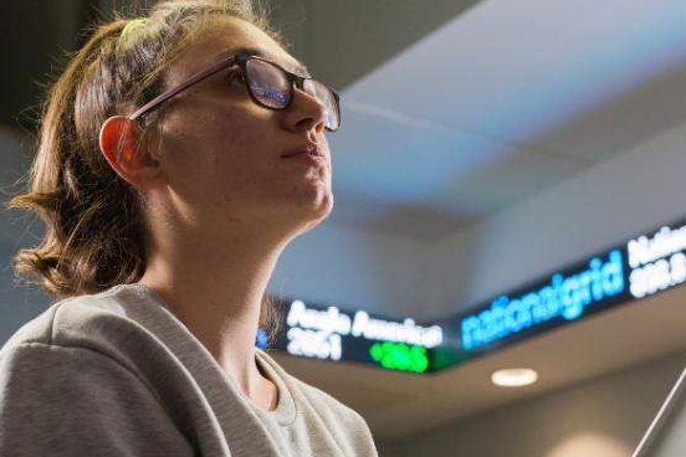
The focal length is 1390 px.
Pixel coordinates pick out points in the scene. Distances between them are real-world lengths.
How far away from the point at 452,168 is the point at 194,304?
4.77 m

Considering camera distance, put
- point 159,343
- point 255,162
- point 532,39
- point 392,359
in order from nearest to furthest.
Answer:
1. point 159,343
2. point 255,162
3. point 532,39
4. point 392,359

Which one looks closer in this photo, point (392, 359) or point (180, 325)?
point (180, 325)

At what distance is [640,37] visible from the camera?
499 centimetres

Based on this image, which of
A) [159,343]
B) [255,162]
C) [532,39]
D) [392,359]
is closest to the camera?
[159,343]

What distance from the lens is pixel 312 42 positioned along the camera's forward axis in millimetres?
5656

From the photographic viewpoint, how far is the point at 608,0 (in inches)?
185

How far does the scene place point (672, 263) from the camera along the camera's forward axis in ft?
17.0

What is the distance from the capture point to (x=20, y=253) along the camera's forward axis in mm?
1640

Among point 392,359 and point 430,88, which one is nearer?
point 430,88

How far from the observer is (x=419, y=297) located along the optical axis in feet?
22.8

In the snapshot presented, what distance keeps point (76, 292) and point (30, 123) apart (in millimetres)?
4947

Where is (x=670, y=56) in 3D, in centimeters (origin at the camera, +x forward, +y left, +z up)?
(514, -120, 63)

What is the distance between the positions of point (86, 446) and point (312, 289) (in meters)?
5.58

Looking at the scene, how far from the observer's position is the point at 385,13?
5222 millimetres

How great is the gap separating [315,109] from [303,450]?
0.37m

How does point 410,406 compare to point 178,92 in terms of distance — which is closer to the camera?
point 178,92

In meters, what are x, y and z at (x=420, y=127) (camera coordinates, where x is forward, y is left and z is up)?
(5.67, -0.32, 0.41)

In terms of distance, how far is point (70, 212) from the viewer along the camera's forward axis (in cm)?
163

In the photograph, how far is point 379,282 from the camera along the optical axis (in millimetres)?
6844

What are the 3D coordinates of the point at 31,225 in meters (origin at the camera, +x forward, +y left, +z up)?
(6.26, 1.40, 0.01)

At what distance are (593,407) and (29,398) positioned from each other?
576 centimetres

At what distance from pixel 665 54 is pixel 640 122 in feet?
1.99
